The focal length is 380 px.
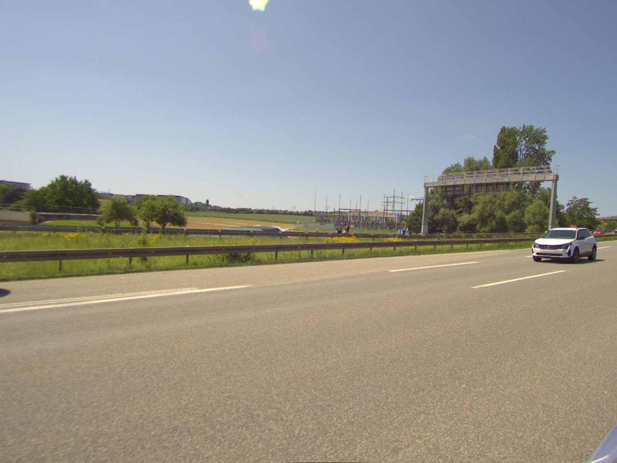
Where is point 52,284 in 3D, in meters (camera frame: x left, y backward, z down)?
(6.86, -10.68, 1.36)

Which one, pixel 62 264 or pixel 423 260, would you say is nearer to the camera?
pixel 62 264

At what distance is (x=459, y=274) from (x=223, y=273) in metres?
7.82

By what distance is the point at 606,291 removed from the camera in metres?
8.89

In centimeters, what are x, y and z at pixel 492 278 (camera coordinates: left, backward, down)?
(-555, -1127, 137)

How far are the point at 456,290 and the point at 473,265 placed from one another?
734cm

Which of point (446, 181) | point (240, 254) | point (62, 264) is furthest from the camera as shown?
point (446, 181)

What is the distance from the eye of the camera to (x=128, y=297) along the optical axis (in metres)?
8.56

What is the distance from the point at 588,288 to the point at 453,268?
5.22 m

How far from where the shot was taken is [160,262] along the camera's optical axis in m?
15.4

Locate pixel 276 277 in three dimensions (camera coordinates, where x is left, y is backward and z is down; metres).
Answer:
(0.96, -11.68, 1.35)

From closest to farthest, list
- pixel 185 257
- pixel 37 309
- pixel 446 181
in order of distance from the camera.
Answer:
pixel 37 309, pixel 185 257, pixel 446 181

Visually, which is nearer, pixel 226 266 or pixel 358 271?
pixel 358 271

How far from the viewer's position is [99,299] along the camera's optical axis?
8.27 meters

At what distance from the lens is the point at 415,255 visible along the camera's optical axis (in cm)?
2095

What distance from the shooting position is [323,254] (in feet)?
62.5

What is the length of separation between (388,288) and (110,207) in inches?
2699

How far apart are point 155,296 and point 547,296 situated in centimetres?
859

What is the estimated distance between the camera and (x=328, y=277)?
11.7 metres

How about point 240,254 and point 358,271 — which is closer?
point 358,271

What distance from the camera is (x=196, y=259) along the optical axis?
56.4ft

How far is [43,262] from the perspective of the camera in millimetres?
12013

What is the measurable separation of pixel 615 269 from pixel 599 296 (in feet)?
24.8
